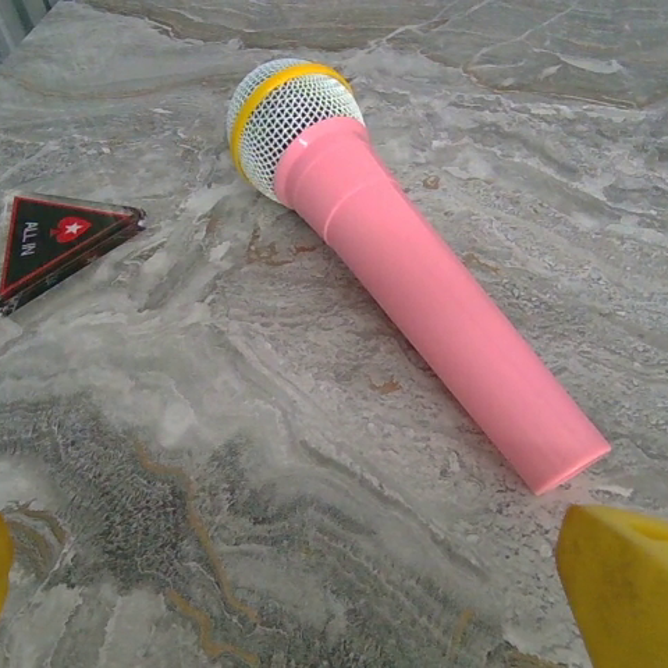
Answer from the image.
[INFO] gap fingertips the small triangular sticker: 16.6 centimetres
[INFO] gap fingertips the pink microphone: 9.5 centimetres
